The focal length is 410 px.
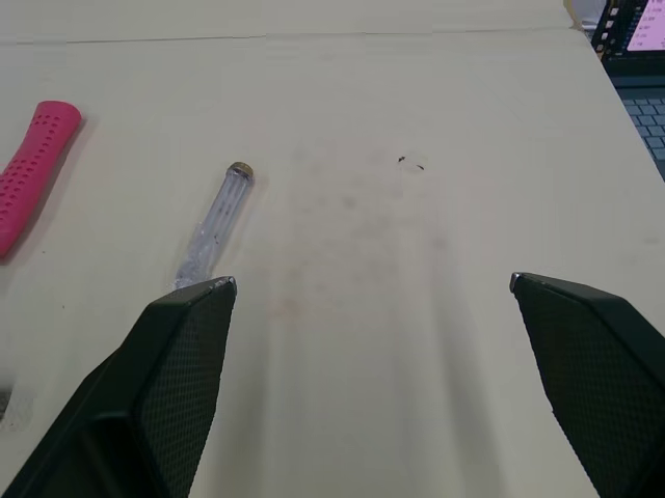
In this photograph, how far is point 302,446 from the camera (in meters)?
0.15

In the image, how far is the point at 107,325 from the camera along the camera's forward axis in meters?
0.17

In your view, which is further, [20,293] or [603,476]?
[20,293]

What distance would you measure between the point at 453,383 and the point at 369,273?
0.06 metres

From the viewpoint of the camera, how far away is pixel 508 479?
138 millimetres

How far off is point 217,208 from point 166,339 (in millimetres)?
138

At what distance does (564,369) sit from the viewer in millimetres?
80

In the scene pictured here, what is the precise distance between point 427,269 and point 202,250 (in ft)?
0.34

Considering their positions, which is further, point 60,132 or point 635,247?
point 60,132

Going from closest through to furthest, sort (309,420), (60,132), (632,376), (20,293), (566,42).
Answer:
1. (632,376)
2. (309,420)
3. (20,293)
4. (60,132)
5. (566,42)

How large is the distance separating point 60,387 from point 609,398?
182 millimetres

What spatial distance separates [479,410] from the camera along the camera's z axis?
15.1 centimetres

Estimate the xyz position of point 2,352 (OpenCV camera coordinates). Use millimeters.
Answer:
(-139, 43, 167)

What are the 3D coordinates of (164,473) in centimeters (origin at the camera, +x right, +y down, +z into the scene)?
(-2.7, 3.5, 6.3)

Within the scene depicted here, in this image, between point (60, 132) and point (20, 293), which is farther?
point (60, 132)

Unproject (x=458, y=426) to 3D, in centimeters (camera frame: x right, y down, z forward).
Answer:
(4.5, 6.5, 14.8)

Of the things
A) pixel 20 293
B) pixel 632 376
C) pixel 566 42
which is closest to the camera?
pixel 632 376

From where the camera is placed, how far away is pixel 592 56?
0.26 metres

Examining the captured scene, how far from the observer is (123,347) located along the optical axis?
6.5 cm

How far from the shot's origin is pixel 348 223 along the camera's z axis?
0.645 feet

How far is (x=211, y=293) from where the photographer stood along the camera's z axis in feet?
0.28

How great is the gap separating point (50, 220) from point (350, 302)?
0.15 meters

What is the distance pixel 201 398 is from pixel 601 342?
0.07 m
